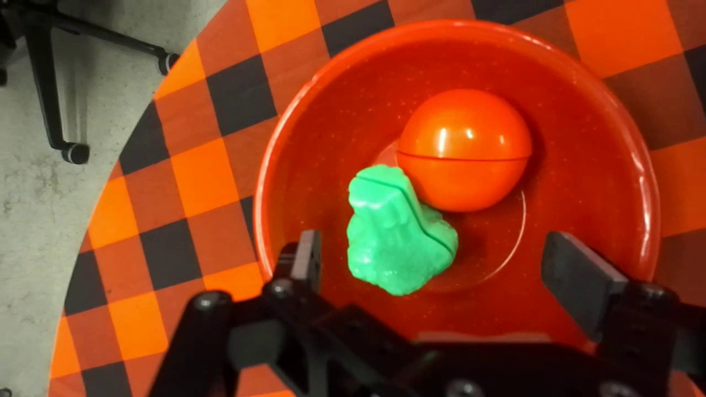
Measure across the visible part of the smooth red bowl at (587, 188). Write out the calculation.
True size ≈ 15.7 cm
Edge pixels: (260, 169), (657, 190)
Size in pixels = √((657 − 260)² + (190 − 169)²) = 398 px
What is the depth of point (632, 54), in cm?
19.3
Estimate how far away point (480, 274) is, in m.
0.21
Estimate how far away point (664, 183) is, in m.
0.19
